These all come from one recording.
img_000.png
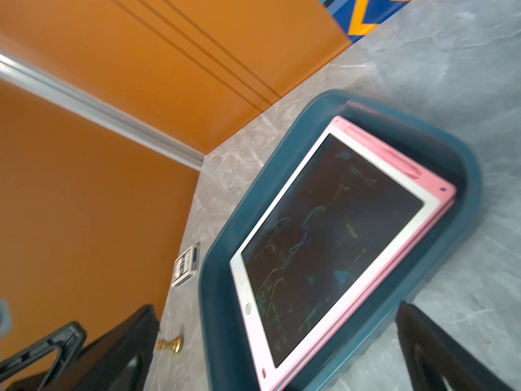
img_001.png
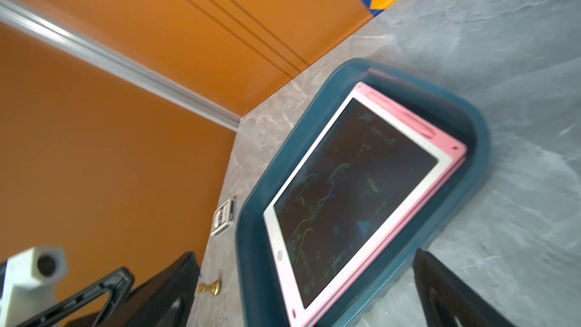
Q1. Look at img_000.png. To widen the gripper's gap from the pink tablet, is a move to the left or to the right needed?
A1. Left.

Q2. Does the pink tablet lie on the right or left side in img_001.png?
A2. Right.

